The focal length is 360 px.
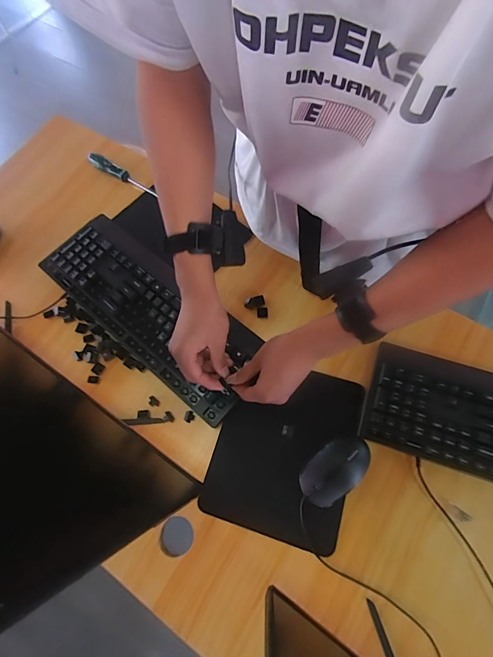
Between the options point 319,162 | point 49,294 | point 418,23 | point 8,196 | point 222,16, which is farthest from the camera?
point 8,196

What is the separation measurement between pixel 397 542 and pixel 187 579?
28.4cm

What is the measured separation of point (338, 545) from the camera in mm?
496

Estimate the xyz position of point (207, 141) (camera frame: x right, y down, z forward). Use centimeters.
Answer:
(-4.4, -21.4, 39.7)

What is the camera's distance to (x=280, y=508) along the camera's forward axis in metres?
0.513

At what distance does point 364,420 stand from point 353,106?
1.369ft

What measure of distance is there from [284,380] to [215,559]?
0.901 ft

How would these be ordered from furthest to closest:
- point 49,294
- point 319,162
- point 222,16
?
point 49,294
point 319,162
point 222,16

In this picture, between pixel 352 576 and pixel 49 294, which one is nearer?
pixel 352 576

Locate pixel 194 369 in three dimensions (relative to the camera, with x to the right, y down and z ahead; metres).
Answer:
(-0.064, 0.049, 0.455)

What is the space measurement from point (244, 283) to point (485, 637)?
0.564m

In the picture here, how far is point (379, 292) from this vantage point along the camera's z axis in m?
0.372

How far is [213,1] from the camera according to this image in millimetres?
238

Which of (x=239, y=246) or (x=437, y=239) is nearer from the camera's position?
(x=437, y=239)

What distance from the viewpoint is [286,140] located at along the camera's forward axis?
32.0 cm

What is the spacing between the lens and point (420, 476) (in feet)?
1.670

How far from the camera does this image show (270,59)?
242 millimetres

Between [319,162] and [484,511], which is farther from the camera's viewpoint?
[484,511]

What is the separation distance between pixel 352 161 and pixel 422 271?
0.127m

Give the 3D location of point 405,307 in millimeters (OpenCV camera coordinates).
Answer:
(159, -22, 353)

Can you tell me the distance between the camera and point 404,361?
0.548 metres

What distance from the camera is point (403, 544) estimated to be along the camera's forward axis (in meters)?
0.486

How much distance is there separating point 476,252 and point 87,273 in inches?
23.12
